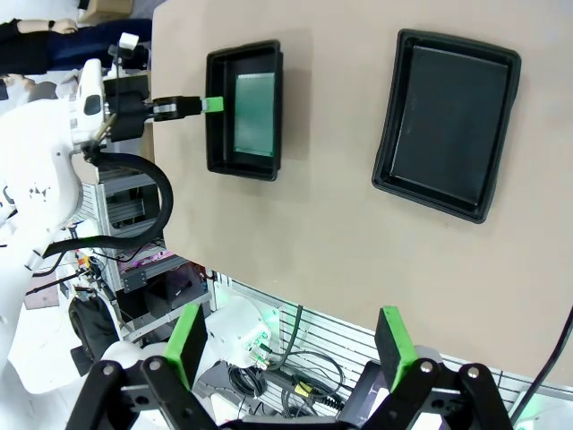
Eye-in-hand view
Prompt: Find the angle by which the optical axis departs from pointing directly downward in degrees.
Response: 40°

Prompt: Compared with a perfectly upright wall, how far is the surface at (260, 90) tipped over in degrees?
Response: 87°

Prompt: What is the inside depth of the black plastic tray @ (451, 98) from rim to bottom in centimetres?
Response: 3.0 cm

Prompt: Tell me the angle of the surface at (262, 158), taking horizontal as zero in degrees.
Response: 4°

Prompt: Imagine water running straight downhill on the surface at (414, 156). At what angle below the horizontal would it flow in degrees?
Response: 2°

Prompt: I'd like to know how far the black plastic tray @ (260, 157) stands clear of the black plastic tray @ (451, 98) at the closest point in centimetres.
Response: 13.2 cm

